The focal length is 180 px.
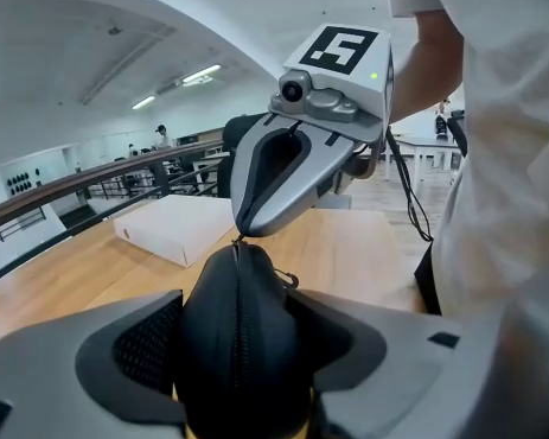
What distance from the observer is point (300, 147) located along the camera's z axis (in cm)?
14.2

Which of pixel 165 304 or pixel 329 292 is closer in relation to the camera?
pixel 165 304

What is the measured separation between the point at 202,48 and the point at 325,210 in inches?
170.84

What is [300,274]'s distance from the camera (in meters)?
0.312

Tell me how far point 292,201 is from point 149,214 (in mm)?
473

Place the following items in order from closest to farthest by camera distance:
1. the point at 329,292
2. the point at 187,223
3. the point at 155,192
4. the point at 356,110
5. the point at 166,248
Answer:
the point at 356,110 < the point at 329,292 < the point at 166,248 < the point at 187,223 < the point at 155,192

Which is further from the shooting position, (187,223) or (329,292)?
(187,223)

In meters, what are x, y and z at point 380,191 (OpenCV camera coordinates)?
(1.551, -0.378, 2.530)

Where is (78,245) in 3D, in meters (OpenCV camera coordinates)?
(-0.631, 0.104, 0.375)

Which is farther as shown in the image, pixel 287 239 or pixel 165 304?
pixel 287 239

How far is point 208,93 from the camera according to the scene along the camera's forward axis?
396.2cm

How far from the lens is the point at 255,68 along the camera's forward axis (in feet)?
8.006

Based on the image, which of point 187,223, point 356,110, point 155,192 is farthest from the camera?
point 155,192

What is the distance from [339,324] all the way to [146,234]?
16.29 inches

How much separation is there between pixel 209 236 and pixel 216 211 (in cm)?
8.4

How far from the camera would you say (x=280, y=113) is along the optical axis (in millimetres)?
148

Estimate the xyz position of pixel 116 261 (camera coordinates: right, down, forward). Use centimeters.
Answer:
(-36.9, 11.2, 32.3)

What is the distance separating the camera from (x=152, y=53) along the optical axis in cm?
218.9

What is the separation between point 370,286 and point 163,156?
117.7 cm

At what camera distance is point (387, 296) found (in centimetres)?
25.4

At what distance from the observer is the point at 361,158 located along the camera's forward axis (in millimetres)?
159

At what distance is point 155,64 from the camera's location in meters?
2.615

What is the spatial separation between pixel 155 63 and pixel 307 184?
4.949m
